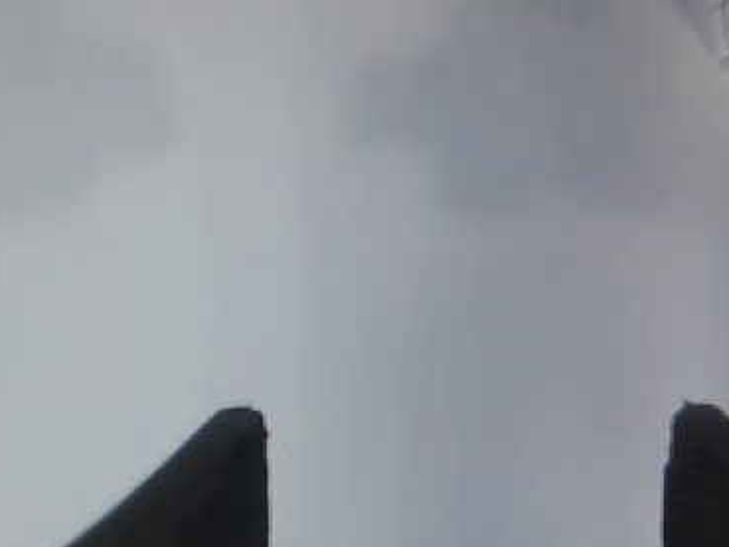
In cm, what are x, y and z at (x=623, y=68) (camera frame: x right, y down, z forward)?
(7.0, -5.6, 25.7)

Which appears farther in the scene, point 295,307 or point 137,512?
point 295,307

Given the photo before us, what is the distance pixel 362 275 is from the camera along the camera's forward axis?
0.253 meters

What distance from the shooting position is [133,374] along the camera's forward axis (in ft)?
0.817

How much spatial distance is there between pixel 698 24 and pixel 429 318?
11.0cm

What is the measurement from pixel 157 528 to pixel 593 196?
0.191 m

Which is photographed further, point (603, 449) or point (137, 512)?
point (603, 449)

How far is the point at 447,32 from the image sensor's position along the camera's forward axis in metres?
0.252

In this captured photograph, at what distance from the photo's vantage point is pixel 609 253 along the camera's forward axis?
260mm

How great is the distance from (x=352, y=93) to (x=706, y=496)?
6.63 inches

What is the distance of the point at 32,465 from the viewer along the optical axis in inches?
9.76

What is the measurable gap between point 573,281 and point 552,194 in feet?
0.080

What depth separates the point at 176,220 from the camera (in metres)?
0.248

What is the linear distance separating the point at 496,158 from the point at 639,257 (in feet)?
0.158

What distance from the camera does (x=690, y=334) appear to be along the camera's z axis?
264mm

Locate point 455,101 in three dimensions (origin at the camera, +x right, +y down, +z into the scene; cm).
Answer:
(2.4, -4.5, 25.3)

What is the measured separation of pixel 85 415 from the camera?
0.815 ft

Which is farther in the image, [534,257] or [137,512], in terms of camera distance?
[534,257]

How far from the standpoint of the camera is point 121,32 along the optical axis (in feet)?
0.800

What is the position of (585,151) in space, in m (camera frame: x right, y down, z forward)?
(0.060, -0.033, 0.258)

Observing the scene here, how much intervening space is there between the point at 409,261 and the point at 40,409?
0.318 ft
